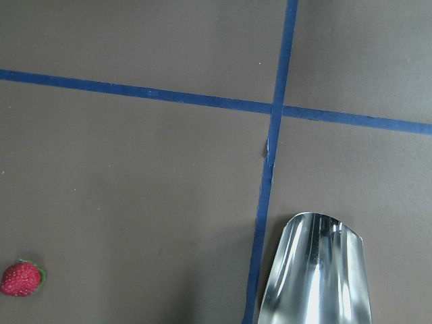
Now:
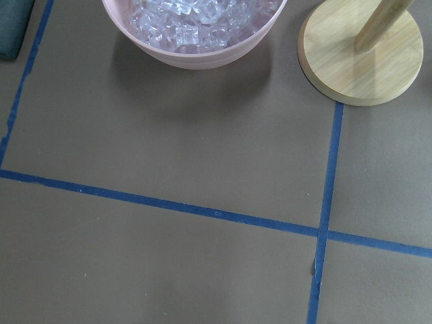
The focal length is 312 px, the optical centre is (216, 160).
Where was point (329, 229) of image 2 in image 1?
[285, 104]
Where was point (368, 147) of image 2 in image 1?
[335, 1]
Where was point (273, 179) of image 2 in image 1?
[218, 48]
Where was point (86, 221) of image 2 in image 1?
out of view
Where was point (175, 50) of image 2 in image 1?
out of view
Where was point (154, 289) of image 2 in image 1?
[85, 183]
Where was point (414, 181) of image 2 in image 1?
[389, 42]
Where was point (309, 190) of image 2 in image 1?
[261, 59]
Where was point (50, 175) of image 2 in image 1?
out of view
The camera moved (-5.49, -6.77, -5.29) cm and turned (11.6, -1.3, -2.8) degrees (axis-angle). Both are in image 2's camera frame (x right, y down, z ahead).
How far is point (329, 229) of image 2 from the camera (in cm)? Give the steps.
Same point in image 1: (285, 104)
Lens distortion: small
Corrected for the turn = (285, 104) rotated by (-11.6, 1.3, 2.8) degrees = (293, 171)
Parallax in y = 171 − 229 = -58 px
Pixels from centre = 171 − 160 = 11 px
Depth = (focal length × move down − pixels from centre × move ahead) / parallax = (312 × (-6.77) − 11 × (-5.29)) / (-58) = (-2112.24 − (-58.19)) / (-58) = -2054.05 / (-58) = 35.4 cm
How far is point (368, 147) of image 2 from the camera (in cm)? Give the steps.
Same point in image 1: (335, 1)
Lens distortion: small
Corrected for the turn = (335, 1) rotated by (-11.6, 1.3, 2.8) degrees = (340, 79)
Parallax in y = 79 − 147 = -68 px
Pixels from centre = 79 − 160 = -81 px
Depth = (focal length × move down − pixels from centre × move ahead) / parallax = (312 × (-6.77) − (-81) × (-5.29)) / (-68) = (-2112.24 − 428.49) / (-68) = -2540.73 / (-68) = 37.4 cm
